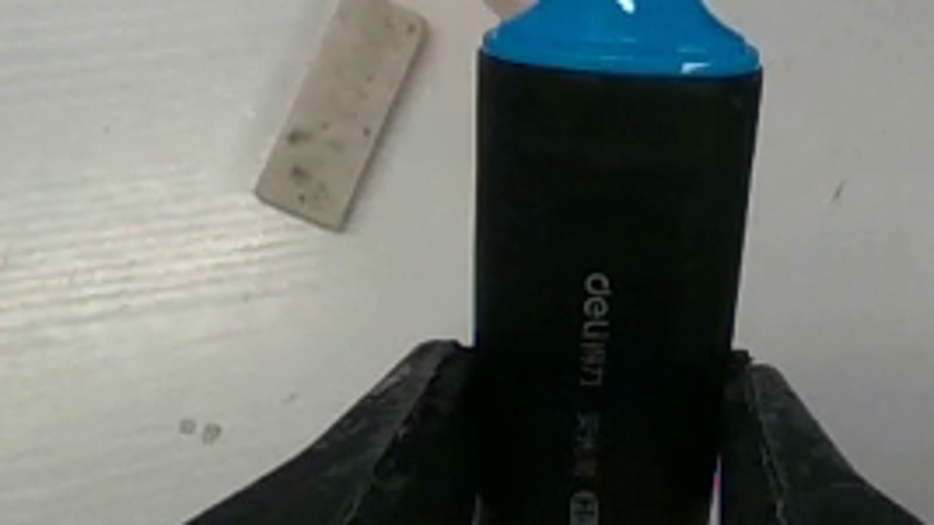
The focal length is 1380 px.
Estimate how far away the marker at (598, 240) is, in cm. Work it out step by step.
Physical span: about 2.6 cm
Endpoints: (477, 236), (739, 246)
Span in pixels = sqrt((739 - 477)^2 + (246 - 236)^2) = 262 px
Depth = focal length * physical span / span in pixels = 1380 * 2.6 / 262 = 13.7 cm
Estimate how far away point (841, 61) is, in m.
0.356
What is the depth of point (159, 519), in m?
0.308
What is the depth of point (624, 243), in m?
0.134
